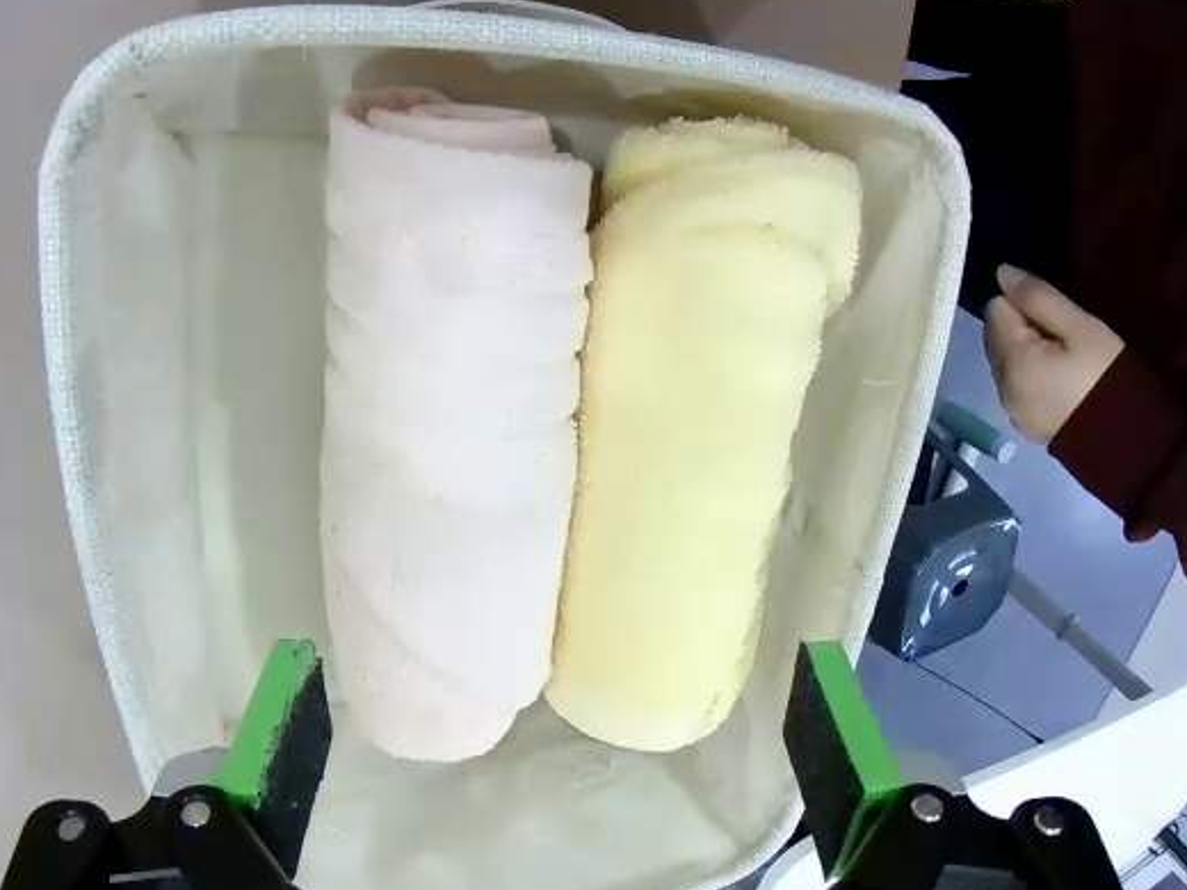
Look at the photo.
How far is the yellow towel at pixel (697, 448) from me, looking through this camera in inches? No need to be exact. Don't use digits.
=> Nine inches
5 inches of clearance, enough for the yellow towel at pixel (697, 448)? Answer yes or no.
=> Yes
